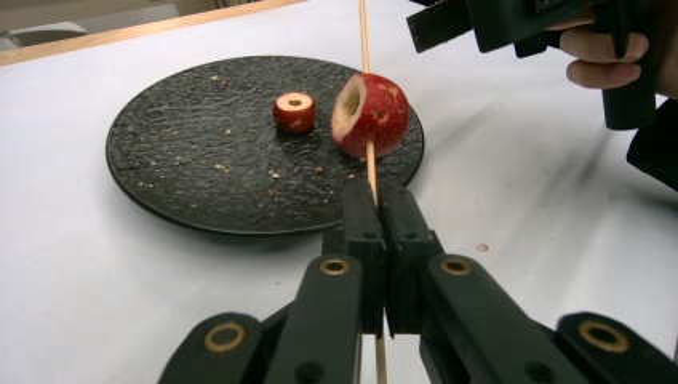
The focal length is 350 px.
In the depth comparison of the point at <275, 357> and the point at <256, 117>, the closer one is the point at <275, 357>.
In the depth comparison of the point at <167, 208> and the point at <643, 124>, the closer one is the point at <167, 208>.
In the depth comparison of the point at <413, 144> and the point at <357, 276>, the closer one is the point at <357, 276>.
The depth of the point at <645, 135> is 23 cm.
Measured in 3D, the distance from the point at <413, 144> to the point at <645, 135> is 16 cm.
